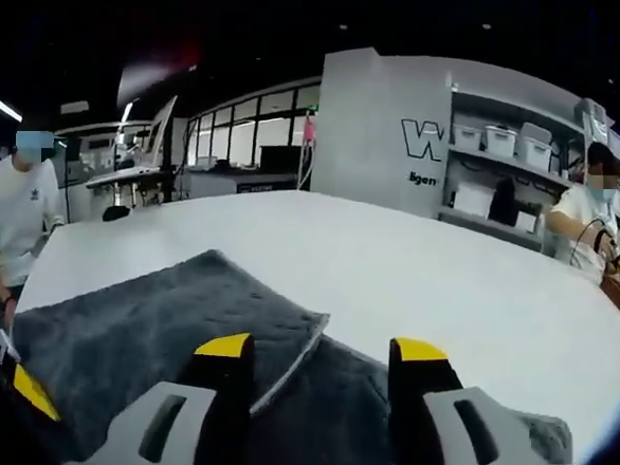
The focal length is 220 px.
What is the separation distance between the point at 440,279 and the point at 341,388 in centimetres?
27.4

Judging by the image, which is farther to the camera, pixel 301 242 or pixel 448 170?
pixel 448 170

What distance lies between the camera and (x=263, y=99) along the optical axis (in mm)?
3970

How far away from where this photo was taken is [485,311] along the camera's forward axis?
229 millimetres

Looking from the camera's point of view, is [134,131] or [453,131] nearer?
[453,131]

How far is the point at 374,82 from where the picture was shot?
7.239 feet

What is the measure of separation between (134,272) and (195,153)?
6.63m

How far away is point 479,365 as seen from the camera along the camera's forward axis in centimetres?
14.3

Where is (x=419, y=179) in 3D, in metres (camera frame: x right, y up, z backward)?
(1.243, 0.616, -2.282)

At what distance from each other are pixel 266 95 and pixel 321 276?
471.4 cm

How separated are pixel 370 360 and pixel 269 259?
0.23m

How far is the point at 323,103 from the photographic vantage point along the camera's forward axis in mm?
2587

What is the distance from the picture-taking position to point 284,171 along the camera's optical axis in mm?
2961

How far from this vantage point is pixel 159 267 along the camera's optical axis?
0.909ft

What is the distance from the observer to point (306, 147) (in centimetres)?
272.3

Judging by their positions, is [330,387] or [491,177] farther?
[491,177]

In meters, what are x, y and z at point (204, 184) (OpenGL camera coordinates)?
(-1.285, 0.593, -2.475)

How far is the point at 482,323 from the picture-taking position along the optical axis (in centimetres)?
20.4

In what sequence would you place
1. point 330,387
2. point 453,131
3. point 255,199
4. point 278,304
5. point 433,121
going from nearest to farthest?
point 330,387 → point 278,304 → point 255,199 → point 453,131 → point 433,121

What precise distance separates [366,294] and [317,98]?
3832 millimetres

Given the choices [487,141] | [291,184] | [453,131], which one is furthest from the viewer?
[291,184]

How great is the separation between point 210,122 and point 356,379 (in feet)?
21.23

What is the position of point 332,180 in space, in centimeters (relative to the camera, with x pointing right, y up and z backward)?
(28.5, 65.8, -274.7)
